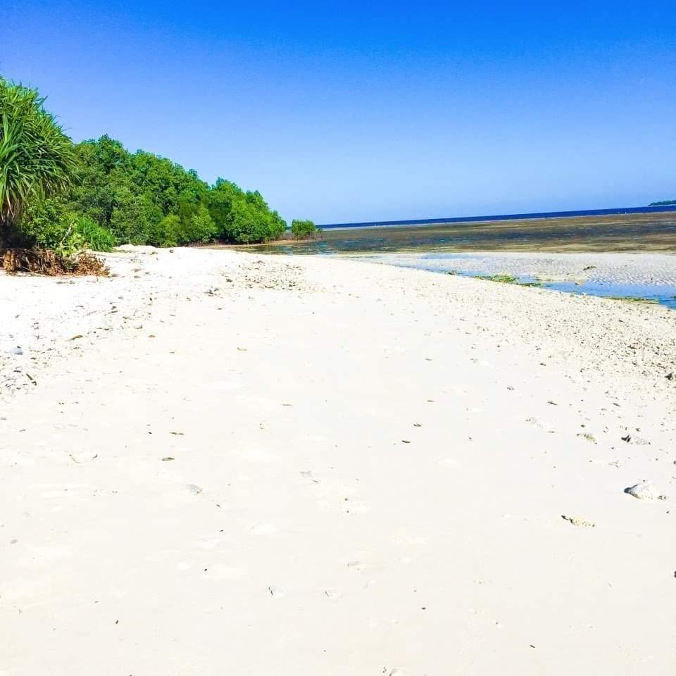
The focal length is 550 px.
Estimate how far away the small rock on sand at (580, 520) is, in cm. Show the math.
Endpoints: (561, 518), (595, 526)
Actual size ≈ 23.2 cm
Size in pixels = sqrt((595 - 561)^2 + (526 - 518)^2) = 35 px
Distance from the camera = focal length * actual size / size in pixels = 550 * 23.2 / 35 = 364.6 cm
